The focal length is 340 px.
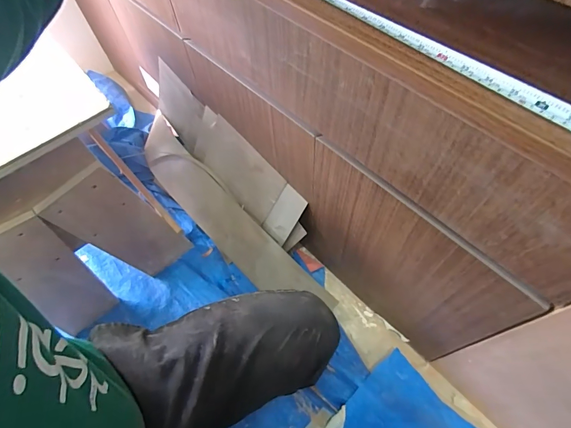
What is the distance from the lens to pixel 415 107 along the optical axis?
0.366 metres

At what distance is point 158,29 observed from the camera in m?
0.780

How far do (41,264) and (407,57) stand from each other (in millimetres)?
733

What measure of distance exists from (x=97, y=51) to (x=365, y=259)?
130.1 centimetres

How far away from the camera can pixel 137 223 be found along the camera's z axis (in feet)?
2.579

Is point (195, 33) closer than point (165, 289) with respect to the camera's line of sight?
Yes

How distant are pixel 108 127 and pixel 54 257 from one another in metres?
0.638

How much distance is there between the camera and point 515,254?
39.1 centimetres

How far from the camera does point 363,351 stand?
845mm

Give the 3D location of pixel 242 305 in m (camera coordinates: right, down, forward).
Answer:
(-0.076, 0.160, 0.600)

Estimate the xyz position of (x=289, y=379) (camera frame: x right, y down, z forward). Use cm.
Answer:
(0.7, 27.5, 57.2)

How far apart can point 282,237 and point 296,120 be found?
1.170ft

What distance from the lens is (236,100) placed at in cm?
71.5

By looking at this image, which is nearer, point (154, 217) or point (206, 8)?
point (206, 8)

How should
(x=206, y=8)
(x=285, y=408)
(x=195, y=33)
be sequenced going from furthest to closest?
(x=285, y=408), (x=195, y=33), (x=206, y=8)

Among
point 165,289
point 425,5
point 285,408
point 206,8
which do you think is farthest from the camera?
point 165,289

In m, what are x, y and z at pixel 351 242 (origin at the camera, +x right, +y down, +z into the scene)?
(0.139, 0.061, 0.722)

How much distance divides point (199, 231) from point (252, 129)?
0.386 metres

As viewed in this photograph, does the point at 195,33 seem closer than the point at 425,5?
No

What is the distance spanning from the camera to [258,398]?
0.554 meters

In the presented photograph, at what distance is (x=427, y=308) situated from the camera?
0.630 m

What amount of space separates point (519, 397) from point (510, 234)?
0.399 meters

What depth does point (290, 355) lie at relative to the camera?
574mm
